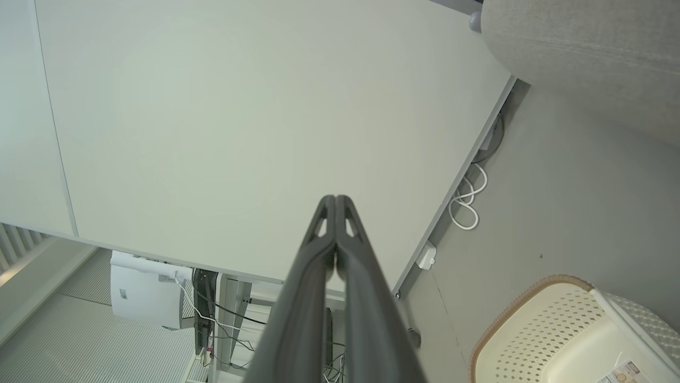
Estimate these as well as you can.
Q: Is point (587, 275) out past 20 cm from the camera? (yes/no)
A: yes
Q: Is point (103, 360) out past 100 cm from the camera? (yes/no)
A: yes
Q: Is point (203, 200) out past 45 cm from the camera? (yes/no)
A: yes
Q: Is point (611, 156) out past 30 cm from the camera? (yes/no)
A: yes
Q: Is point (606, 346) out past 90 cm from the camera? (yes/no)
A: no
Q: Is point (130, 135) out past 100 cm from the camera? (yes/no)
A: no
